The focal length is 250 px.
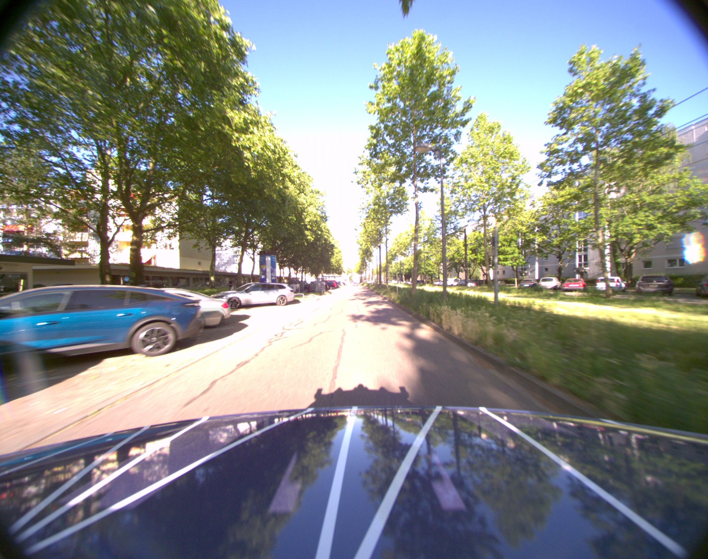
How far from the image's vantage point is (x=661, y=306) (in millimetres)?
10170

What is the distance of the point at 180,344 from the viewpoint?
216 inches

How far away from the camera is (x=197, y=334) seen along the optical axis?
19.2 ft

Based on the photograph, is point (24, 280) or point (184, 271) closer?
point (24, 280)

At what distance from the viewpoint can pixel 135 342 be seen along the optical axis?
494cm

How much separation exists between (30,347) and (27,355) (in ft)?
0.47

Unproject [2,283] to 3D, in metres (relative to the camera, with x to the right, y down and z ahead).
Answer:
(-27.65, 0.06, 19.47)

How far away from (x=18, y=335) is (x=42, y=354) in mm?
424

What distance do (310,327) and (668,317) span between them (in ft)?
41.3

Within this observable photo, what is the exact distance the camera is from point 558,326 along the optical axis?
6156mm

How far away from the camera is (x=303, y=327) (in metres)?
9.26

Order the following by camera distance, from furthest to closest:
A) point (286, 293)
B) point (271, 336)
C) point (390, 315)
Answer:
point (286, 293)
point (390, 315)
point (271, 336)

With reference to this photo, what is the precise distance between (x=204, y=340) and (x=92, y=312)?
9.22ft

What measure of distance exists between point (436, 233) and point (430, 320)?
3435cm

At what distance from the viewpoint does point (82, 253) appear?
41.3 m

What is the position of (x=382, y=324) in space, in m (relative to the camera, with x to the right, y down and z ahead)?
(1.01, 1.57, 9.38)

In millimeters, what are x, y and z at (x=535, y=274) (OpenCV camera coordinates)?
(40744, -1796, 56311)

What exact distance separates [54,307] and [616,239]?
42.0m

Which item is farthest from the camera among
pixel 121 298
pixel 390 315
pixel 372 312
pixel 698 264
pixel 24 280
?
pixel 698 264

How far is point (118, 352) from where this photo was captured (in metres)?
4.81

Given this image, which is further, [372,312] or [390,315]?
[372,312]

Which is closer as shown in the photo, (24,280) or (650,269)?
(24,280)

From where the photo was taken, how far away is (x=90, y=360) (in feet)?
14.8
